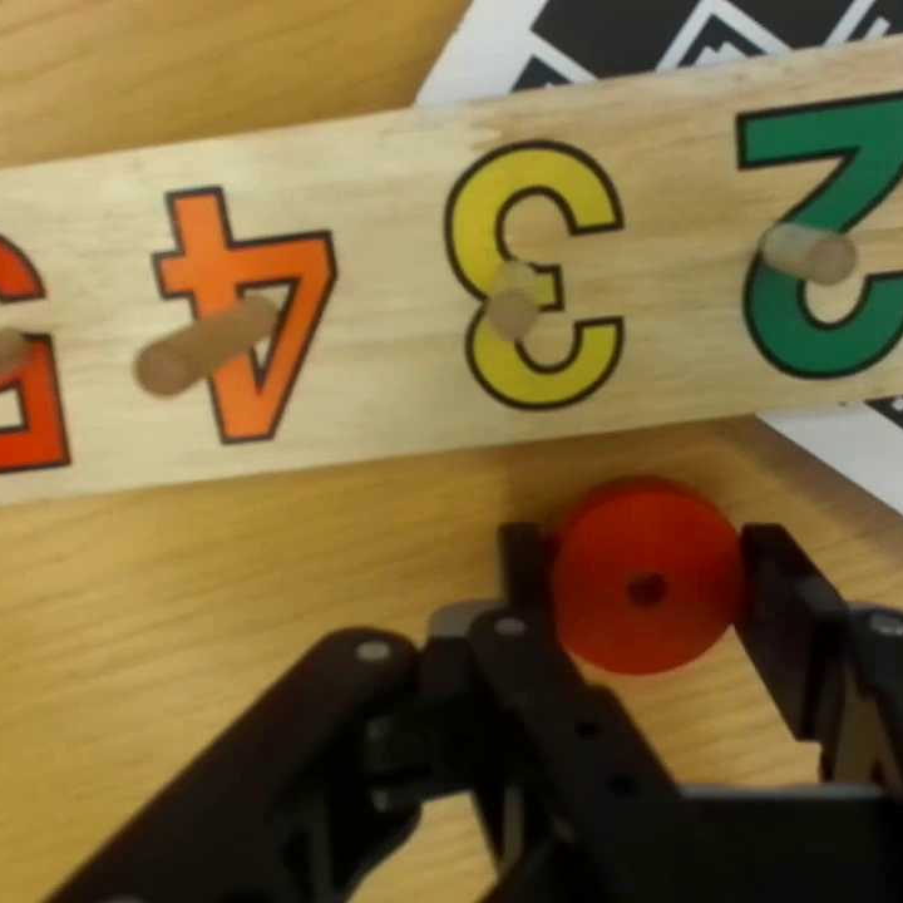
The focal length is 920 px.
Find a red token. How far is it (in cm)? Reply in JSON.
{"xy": [644, 541], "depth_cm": 15.7}
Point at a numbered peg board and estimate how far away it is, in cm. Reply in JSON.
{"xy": [901, 139], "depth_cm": 13.4}
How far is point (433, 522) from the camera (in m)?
0.18
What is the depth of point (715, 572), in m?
0.16
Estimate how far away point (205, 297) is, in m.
0.14
